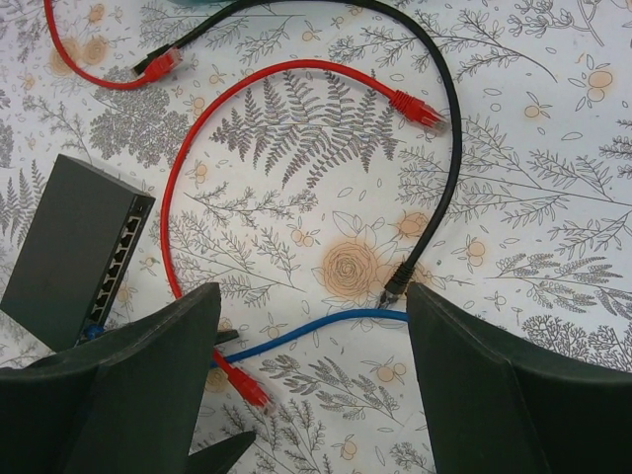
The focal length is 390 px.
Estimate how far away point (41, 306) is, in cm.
34.5
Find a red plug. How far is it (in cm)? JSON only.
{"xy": [409, 106], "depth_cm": 26.7}
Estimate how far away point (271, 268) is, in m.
0.305
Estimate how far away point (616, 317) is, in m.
0.232
